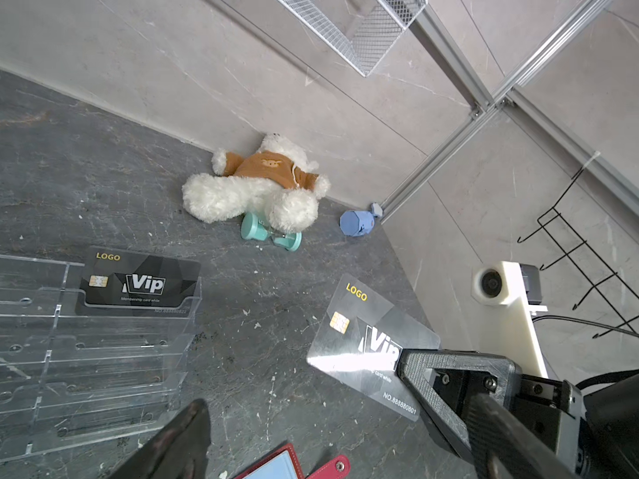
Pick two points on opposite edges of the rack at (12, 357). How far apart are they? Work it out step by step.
Real span ~ 14.4 cm
Opposite edges: (60, 261), (60, 450)
Span in pixels = 450 - 261 = 189 px
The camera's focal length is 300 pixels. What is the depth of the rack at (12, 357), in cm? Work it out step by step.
Distance from the camera = focal length * real span / span in pixels = 300 * 14.4 / 189 = 22.9 cm
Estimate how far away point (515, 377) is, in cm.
20.1
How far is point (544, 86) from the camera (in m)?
0.709
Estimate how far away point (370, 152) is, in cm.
78.2
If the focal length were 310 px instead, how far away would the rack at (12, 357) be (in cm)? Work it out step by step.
Distance from the camera = focal length * real span / span in pixels = 310 * 14.4 / 189 = 23.6 cm
